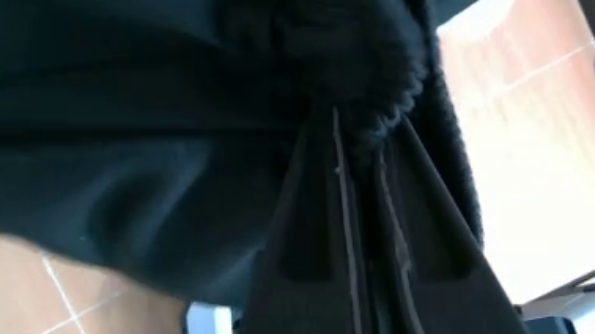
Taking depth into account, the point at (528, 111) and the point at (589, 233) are forty-one centimetres apart.
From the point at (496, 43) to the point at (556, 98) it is twenty-six centimetres.
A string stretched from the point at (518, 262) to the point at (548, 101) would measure fifty centimetres.
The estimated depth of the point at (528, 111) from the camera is one hundred fifty-one centimetres.
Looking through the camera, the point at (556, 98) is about one hundred fifty-three centimetres away.
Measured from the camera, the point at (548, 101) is one hundred fifty-three centimetres away.
